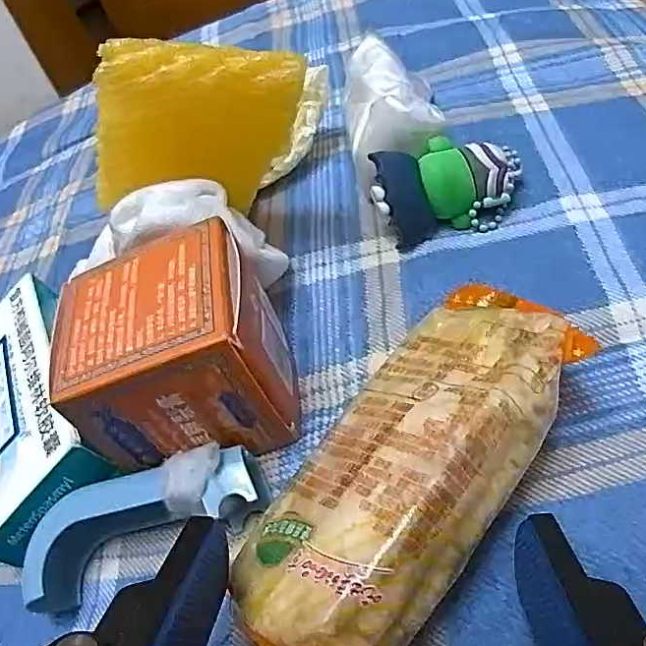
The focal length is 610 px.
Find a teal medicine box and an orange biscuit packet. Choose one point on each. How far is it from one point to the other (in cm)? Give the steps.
Teal medicine box: at (8, 408), depth ≈ 15.6 cm
Orange biscuit packet: at (411, 477), depth ≈ 11.7 cm
Difference across the image ≈ 11.6 cm
Depth difference = 15.6 − 11.7 = 3.9 cm
Total distance = √(difference across the image² + depth difference²) = √(11.6² + 3.9²) = 12.2 cm
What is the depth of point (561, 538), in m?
0.101
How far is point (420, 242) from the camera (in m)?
0.185
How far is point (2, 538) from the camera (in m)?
0.139
